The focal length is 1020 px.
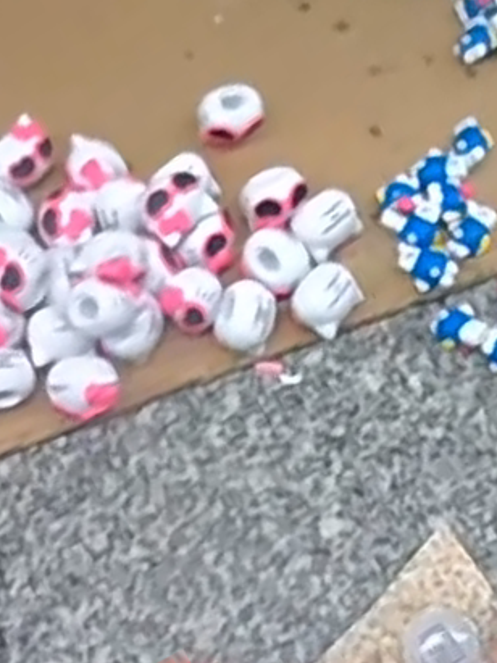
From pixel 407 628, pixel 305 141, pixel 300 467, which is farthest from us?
pixel 305 141

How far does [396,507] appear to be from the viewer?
37.2cm

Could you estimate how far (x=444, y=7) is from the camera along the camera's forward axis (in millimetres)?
472

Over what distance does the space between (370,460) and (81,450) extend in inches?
4.25

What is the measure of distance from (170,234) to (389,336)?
9.5 centimetres

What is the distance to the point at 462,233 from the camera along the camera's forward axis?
409 mm

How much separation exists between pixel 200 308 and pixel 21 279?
0.065 meters

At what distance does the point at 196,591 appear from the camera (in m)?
0.355

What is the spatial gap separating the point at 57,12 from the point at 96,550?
249 millimetres

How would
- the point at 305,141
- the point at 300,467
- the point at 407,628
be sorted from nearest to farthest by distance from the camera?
the point at 407,628 → the point at 300,467 → the point at 305,141

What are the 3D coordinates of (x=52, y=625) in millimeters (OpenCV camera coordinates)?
(-69, 103, 347)

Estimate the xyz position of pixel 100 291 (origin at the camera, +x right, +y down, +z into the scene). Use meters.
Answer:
(-0.052, -0.014, 0.355)

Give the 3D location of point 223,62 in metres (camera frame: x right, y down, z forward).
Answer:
(-0.011, -0.116, 0.453)

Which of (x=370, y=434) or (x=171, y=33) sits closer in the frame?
(x=370, y=434)

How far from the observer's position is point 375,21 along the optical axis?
18.50 inches

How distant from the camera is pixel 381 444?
0.383 metres

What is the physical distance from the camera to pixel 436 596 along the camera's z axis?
0.349 meters

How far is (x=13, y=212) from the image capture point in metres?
0.395

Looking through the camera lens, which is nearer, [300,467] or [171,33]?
[300,467]

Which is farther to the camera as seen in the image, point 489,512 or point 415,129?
point 415,129

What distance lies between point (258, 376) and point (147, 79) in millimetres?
149

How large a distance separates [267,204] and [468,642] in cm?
17.8

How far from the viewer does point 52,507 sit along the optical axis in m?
0.366
